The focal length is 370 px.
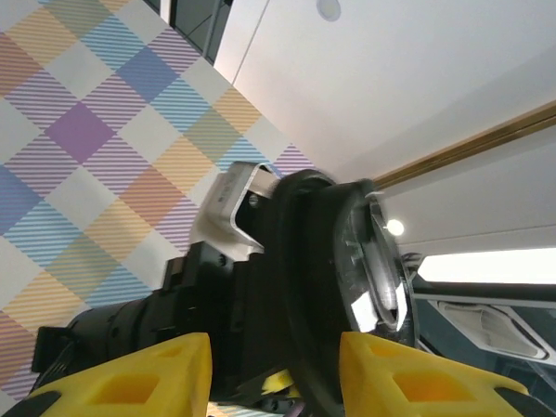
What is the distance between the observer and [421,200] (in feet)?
8.222

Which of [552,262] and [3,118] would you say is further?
[552,262]

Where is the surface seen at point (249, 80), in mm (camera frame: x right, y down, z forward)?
(-190, -841, 2403)

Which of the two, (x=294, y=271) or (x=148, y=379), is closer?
(x=148, y=379)

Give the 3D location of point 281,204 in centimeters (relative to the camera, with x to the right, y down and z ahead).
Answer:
(0.1, -0.1, 10.9)

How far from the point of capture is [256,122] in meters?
0.788

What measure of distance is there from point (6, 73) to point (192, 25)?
2.255 m

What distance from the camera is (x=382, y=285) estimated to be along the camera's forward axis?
0.415ft

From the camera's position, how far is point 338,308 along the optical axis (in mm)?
97

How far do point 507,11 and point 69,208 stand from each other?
1.468 metres

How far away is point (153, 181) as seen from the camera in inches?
27.82

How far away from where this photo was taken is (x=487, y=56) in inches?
55.76

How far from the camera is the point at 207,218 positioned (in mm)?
209

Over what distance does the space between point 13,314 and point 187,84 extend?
0.531 m

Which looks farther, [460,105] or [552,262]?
[460,105]

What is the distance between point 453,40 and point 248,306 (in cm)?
161.2

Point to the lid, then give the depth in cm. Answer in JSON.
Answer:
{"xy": [323, 297], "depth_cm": 9.9}

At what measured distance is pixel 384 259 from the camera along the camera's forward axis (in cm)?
13.2
